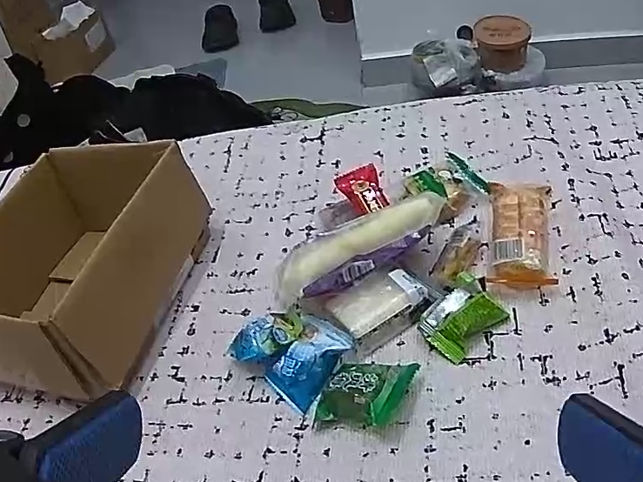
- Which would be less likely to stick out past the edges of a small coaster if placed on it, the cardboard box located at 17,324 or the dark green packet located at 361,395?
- The dark green packet.
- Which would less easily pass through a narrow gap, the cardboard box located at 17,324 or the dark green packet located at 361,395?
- The cardboard box.
